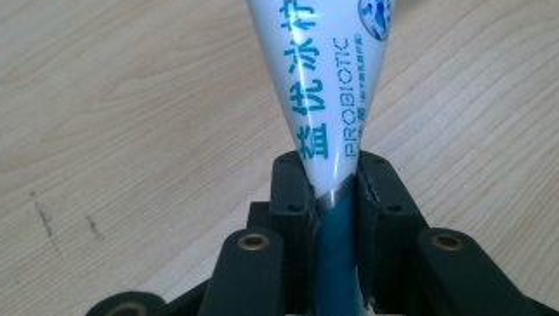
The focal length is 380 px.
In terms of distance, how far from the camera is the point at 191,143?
0.690 feet

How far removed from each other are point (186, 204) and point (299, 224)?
0.132 metres

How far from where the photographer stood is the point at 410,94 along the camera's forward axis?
20.6 centimetres

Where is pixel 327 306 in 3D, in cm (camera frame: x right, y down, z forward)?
(1.1, 3.3, 8.4)

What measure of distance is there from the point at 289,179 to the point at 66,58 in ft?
0.698

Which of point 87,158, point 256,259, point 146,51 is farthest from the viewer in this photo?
point 146,51

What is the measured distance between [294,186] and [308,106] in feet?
0.063

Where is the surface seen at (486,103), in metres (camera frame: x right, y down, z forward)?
(0.112, -0.030, 0.200)

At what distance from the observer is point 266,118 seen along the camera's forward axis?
0.211 metres

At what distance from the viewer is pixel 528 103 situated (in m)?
0.197

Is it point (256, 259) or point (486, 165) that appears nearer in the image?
point (256, 259)

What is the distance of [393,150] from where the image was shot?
19.6 cm

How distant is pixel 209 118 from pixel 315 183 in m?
0.135

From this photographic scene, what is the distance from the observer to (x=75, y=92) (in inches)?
9.04

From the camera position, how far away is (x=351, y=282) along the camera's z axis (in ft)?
0.286

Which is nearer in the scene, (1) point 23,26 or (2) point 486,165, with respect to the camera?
(2) point 486,165

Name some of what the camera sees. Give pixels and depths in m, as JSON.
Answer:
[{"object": "toothpaste tube", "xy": [316, 66], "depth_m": 0.090}]

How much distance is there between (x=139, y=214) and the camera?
199 mm
